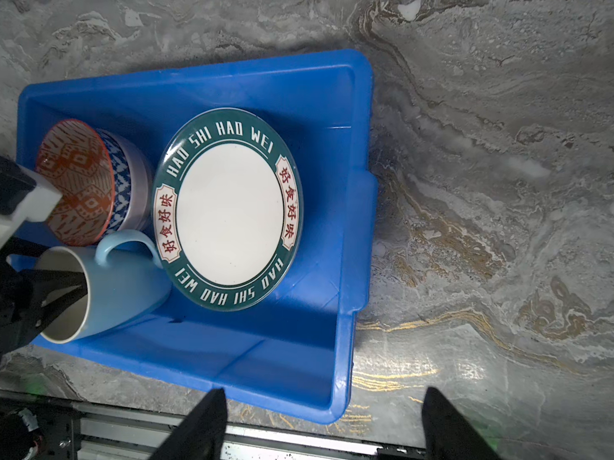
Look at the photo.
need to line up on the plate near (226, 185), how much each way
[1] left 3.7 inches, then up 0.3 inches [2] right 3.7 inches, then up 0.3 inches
1
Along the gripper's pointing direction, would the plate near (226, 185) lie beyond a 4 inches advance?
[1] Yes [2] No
1
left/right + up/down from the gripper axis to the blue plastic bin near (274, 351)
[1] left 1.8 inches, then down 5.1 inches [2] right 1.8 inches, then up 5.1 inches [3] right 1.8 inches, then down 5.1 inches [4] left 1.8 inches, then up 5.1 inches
1
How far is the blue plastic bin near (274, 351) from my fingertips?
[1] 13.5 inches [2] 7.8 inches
2
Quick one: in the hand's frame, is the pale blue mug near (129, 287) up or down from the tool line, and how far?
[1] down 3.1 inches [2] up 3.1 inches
1
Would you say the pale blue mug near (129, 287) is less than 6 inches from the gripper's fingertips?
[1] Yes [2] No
2
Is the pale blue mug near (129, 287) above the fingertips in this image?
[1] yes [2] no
1
